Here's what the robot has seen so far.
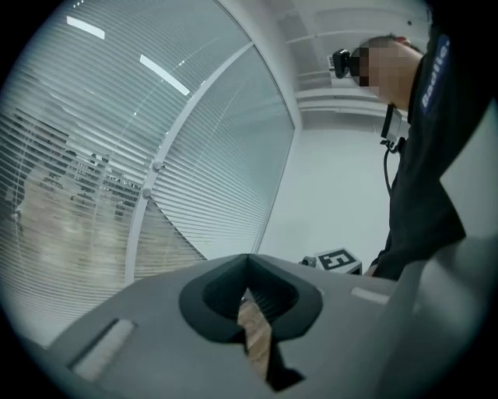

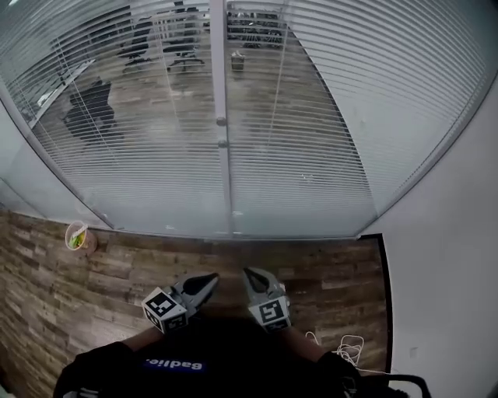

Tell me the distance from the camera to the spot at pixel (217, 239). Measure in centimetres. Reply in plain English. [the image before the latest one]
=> Approximately 54 centimetres.
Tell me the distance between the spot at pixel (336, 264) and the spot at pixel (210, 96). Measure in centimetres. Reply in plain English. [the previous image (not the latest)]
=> About 62 centimetres apart.
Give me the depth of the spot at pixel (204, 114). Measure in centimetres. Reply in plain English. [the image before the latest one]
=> Looks like 38 centimetres.
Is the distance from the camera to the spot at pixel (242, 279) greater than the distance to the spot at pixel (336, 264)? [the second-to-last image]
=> no
